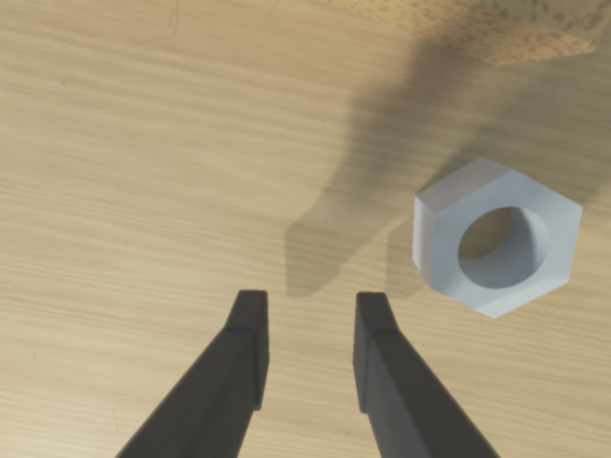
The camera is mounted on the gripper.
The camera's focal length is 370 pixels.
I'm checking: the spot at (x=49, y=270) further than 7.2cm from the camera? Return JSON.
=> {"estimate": true}
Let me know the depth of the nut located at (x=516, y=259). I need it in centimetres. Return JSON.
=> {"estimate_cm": 11}
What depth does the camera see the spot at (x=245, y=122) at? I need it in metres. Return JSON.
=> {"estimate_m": 0.11}
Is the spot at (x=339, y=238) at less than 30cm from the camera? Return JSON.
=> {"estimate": true}
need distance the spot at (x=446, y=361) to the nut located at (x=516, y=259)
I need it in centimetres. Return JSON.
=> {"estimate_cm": 5}
